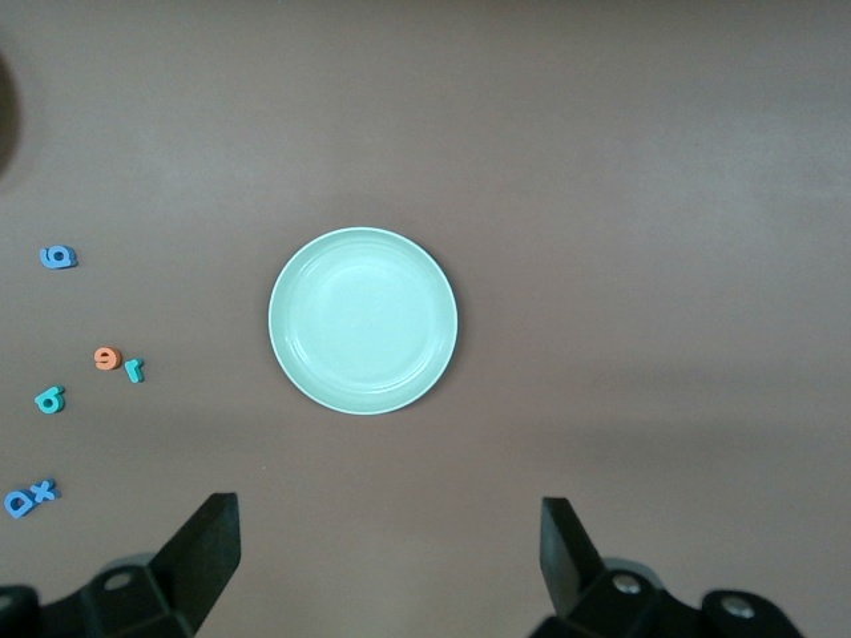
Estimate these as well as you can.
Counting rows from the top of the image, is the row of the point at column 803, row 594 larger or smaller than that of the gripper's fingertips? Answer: Larger.
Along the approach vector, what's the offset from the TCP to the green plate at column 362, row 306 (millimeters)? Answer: ~399 mm.
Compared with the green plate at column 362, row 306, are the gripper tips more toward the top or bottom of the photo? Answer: Bottom.
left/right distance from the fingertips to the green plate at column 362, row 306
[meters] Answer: 0.057 m to the left.
